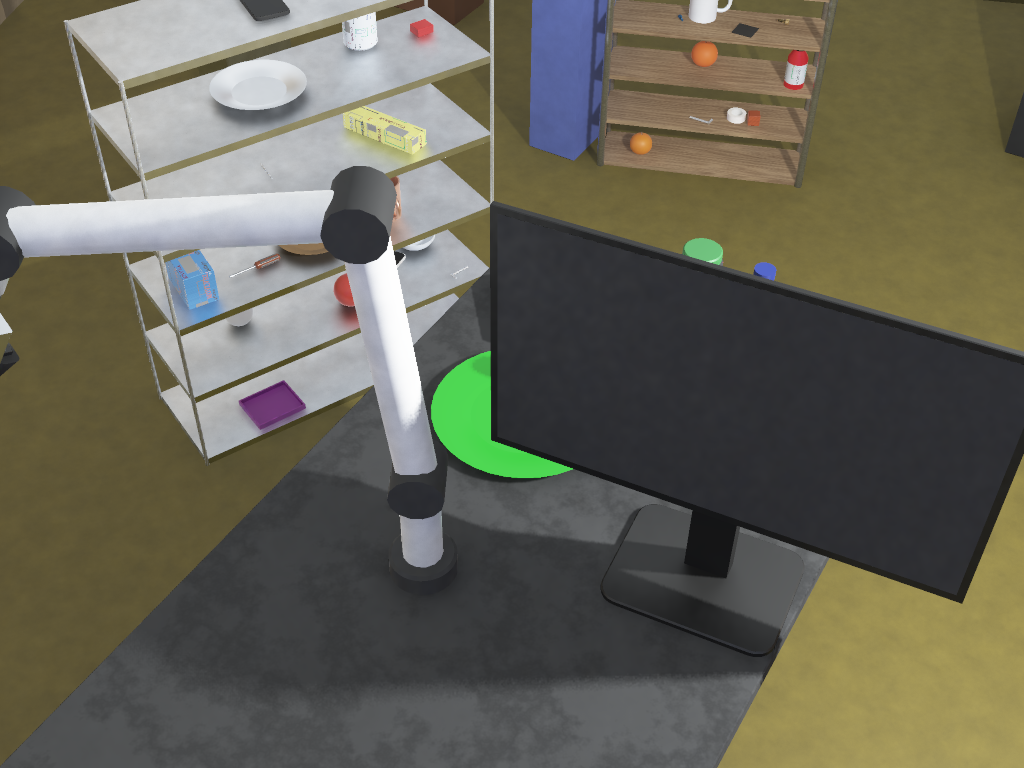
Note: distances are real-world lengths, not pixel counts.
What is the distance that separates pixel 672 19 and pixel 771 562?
220.1 centimetres

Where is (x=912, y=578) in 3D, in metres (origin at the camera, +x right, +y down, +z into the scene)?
(0.443, 0.215, 1.430)

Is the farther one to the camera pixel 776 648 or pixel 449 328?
pixel 449 328

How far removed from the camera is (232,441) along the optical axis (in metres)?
2.884

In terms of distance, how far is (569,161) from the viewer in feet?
12.208

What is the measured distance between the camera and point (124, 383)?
9.974 ft

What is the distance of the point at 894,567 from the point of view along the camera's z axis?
1.431 metres

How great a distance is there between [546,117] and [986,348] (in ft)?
8.538

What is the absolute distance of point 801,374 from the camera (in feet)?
4.309

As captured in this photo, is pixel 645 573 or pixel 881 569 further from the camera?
pixel 645 573

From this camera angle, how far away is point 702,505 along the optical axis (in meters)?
1.504

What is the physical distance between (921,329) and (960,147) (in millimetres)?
2810

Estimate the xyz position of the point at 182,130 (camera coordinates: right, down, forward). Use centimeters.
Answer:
(-61.9, -47.6, 242.9)

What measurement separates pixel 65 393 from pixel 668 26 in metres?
1.795

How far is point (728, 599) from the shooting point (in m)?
1.562

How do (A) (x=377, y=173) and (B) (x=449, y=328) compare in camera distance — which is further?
(B) (x=449, y=328)

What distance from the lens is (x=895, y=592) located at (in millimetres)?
2616

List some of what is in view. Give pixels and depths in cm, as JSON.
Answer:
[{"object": "monitor", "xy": [746, 423], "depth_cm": 139.0}]
